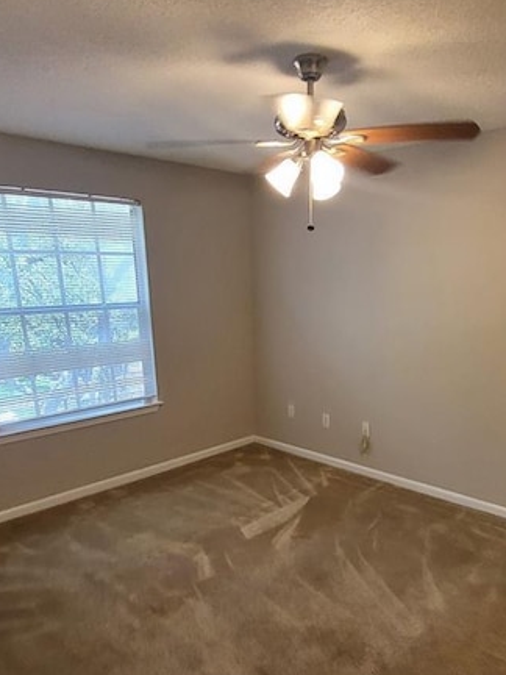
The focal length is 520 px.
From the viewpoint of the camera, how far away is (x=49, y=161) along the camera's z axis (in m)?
3.48

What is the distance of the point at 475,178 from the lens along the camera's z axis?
10.2ft

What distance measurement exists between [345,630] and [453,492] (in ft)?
5.10

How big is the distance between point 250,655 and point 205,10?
89.5 inches

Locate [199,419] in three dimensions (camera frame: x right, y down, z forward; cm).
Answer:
(-42, 72, 427)

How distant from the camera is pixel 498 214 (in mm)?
3013

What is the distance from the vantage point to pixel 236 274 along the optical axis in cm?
442

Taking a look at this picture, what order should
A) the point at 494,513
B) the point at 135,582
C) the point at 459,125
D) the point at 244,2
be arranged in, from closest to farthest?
1. the point at 244,2
2. the point at 459,125
3. the point at 135,582
4. the point at 494,513

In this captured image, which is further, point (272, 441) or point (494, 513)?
point (272, 441)

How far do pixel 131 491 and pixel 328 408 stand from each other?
1.59m

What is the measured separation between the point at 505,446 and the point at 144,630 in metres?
2.31

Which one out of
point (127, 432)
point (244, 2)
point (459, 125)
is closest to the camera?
point (244, 2)

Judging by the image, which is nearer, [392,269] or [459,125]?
[459,125]

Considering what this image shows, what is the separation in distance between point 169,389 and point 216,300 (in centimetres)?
80

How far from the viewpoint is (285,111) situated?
200 centimetres

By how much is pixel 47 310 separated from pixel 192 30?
6.80 ft

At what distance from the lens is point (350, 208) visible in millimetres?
3717

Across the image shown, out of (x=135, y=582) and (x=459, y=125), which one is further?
(x=135, y=582)

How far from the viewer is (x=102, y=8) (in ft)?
6.01

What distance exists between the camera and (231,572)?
8.40 feet

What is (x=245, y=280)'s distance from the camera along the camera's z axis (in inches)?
177

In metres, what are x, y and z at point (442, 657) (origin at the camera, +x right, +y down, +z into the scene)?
(0.78, 1.31, 1.85)

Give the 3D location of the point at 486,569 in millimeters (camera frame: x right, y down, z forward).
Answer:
(1234, 1227, 2441)
